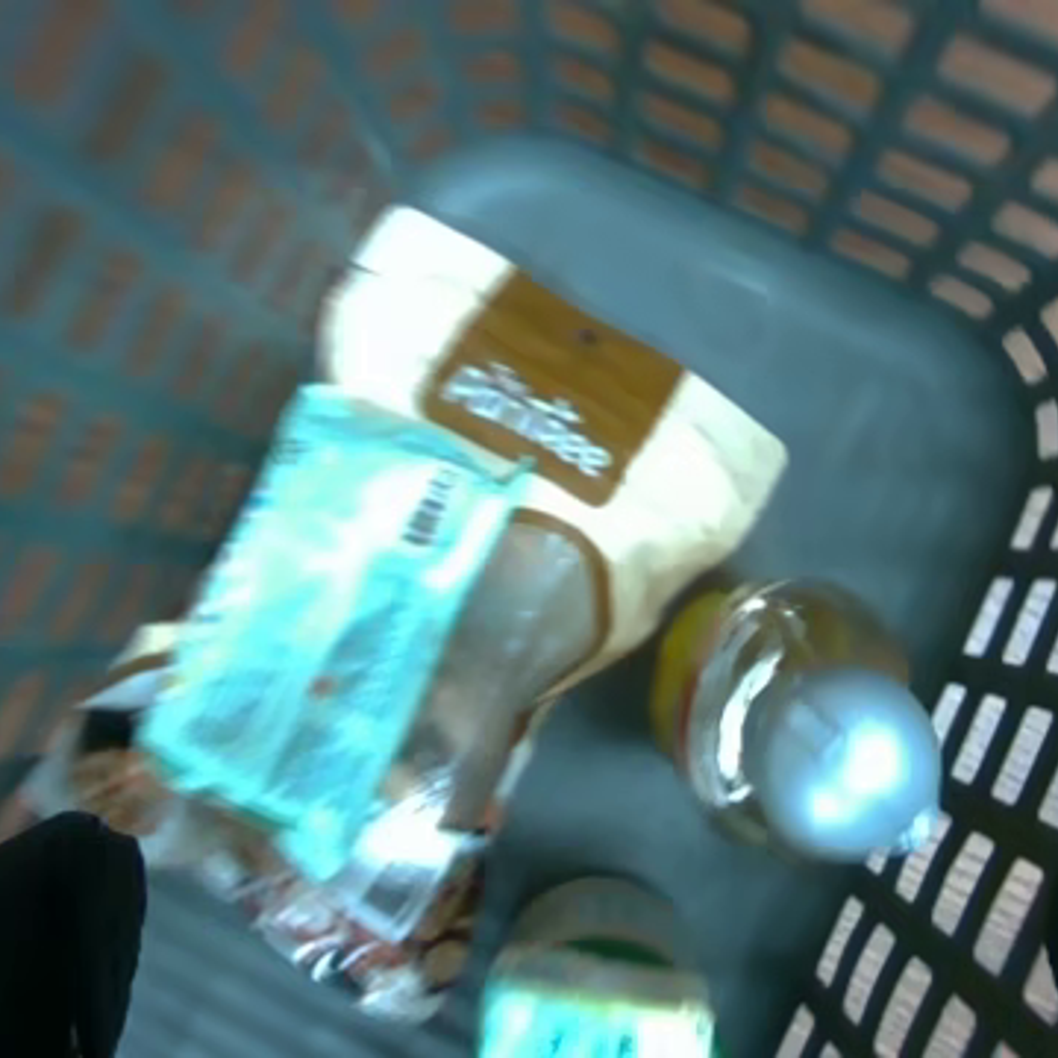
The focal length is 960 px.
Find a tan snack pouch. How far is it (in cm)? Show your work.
Position in the image: (456, 342)
Endpoints: (356, 255), (685, 583)
Apparent span = √((685 − 356)² + (583 − 255)²) = 465 px
Real span ≈ 15.1 cm
Distance from the camera = focal length × real span / apparent span = 960 × 15.1 / 465 = 31.2 cm
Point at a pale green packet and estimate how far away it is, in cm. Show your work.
Position in the image: (374, 518)
Endpoints: (236, 805), (415, 422)
Apparent span = √((415 − 236)² + (805 − 422)²) = 423 px
Real span ≈ 12.0 cm
Distance from the camera = focal length × real span / apparent span = 960 × 12.0 / 423 = 27.2 cm
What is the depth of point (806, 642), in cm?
16.9
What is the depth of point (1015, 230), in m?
0.258
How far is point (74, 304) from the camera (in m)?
0.202
